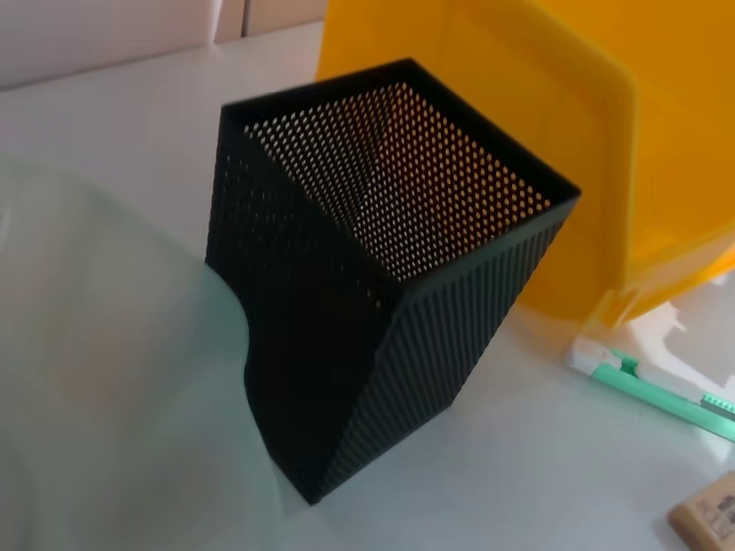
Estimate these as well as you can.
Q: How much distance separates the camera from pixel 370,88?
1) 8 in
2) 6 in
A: 1) 8 in
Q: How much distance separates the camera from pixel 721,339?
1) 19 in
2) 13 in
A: 2) 13 in
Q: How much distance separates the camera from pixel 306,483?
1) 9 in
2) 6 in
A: 1) 9 in
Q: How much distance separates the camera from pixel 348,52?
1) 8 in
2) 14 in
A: 2) 14 in
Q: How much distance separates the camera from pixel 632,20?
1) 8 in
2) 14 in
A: 2) 14 in
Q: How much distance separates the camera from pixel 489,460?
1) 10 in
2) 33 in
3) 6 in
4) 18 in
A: 1) 10 in
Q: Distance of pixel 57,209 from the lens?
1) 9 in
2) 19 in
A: 1) 9 in
